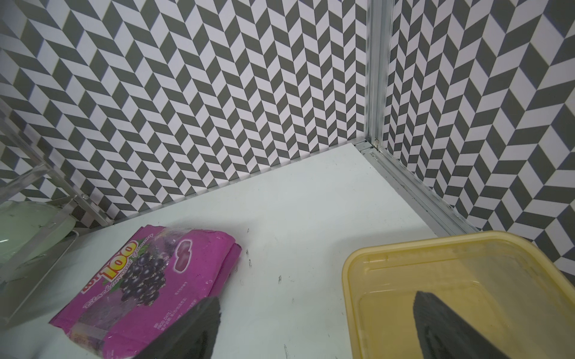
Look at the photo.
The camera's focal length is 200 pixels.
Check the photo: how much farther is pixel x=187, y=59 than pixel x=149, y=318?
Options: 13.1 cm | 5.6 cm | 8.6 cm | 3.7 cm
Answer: 13.1 cm
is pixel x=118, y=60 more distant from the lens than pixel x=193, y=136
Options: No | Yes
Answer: No
